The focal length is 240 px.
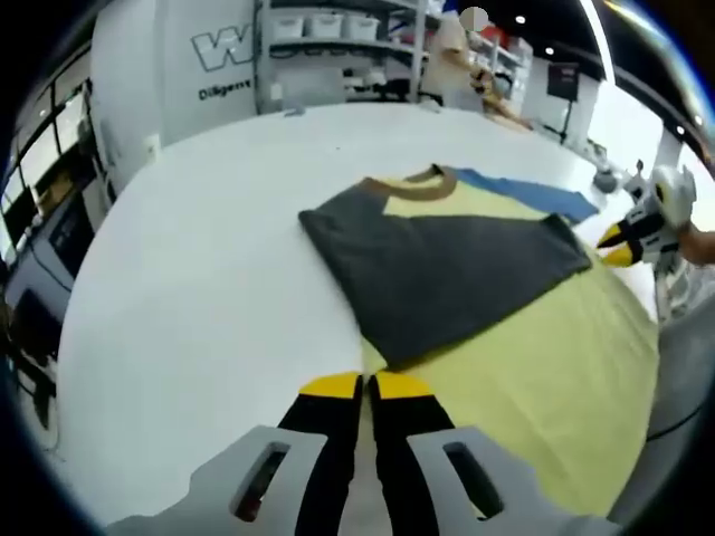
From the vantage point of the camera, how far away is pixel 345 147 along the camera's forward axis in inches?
15.61

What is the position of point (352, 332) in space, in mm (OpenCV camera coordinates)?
(-7, 42, 153)

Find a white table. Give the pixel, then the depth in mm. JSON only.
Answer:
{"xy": [201, 290], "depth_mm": 167}

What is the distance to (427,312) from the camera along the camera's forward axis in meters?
0.16

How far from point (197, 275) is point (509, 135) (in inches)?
44.04

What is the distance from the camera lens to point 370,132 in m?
0.49

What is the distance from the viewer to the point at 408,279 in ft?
0.57

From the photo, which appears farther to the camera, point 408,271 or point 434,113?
point 434,113

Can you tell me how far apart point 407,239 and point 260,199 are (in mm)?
183

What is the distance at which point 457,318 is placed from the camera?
0.500 feet

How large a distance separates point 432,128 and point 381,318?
637 millimetres

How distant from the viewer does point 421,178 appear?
30.5cm

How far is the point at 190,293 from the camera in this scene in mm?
164

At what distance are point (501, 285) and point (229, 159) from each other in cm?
48.1

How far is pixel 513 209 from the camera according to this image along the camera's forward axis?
27.0 centimetres

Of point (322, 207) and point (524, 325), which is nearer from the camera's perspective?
point (524, 325)

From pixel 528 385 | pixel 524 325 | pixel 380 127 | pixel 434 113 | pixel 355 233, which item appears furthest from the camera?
pixel 434 113

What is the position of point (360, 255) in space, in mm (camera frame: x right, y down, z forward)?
(-2, -10, 190)
